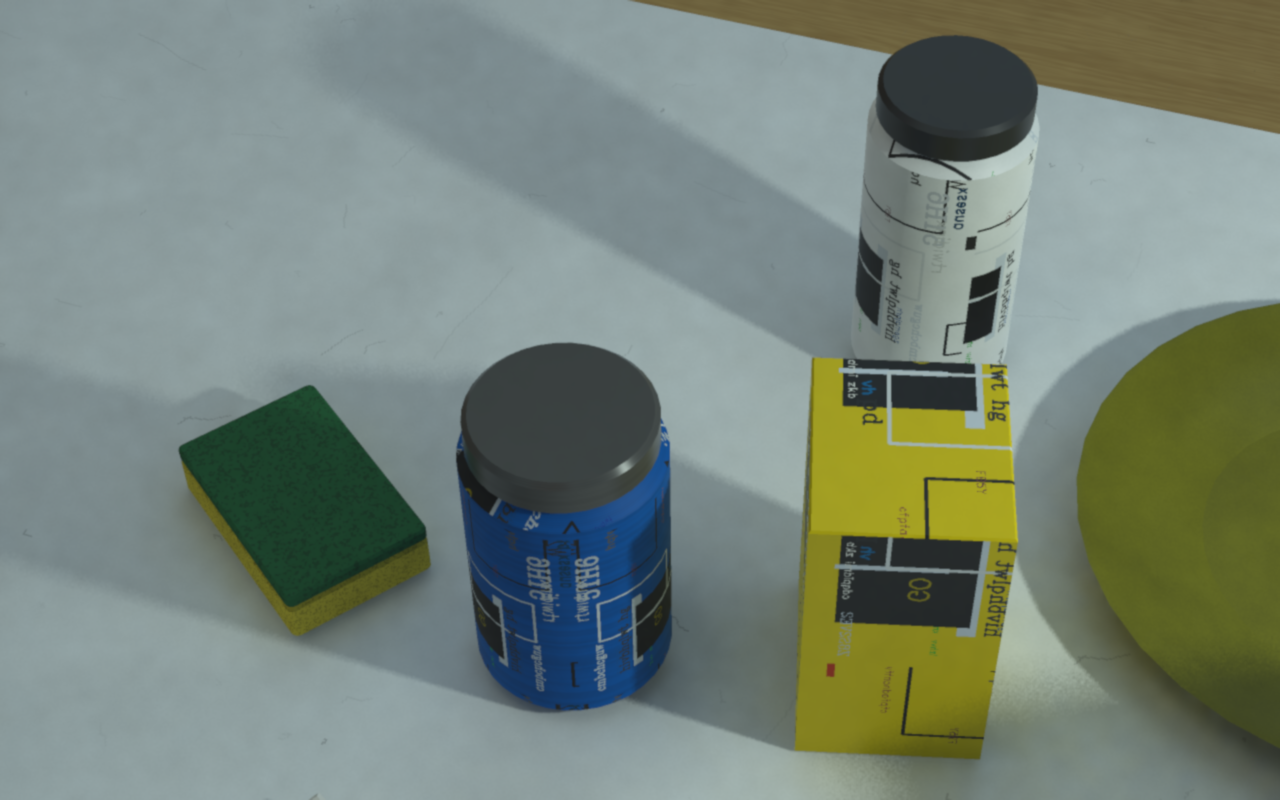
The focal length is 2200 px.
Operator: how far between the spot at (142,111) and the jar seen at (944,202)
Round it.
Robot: roughly 41 cm
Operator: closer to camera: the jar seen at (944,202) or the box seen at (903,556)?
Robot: The box is the nearer one.
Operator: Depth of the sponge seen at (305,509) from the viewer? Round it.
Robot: The camera is 83 cm from the sponge seen at (305,509).
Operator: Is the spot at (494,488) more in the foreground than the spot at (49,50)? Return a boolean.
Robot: true
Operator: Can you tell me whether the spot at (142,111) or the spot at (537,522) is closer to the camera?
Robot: That would be the spot at (537,522).
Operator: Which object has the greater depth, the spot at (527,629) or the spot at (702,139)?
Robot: The farther one is the spot at (702,139).
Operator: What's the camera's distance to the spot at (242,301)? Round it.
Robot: Approximately 94 cm.
